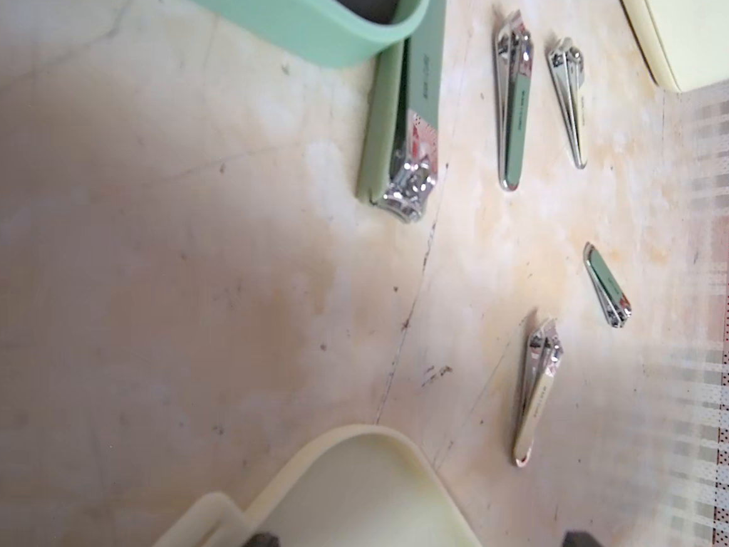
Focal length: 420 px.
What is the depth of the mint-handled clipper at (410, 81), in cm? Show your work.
Actual span ~ 1.8 cm
Endpoints: (375, 76), (439, 86)
Span in the image = sqrt((439 - 375)**2 + (86 - 76)**2) = 65 px
Depth = focal length * actual span / span in the image = 420 * 1.8 / 65 = 11.6 cm
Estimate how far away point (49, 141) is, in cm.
6.8
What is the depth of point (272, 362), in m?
0.098
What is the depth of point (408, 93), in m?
0.112
